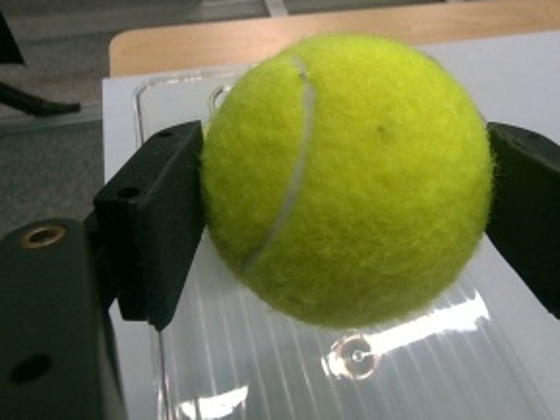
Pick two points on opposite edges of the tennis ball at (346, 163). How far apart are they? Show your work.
True size ≈ 5.3 cm
Opposite edges: (346, 35), (346, 326)
Size in pixels = 326 − 35 = 291 px
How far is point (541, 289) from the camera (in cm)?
8.5
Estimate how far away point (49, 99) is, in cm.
123.5
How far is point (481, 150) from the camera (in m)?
0.07
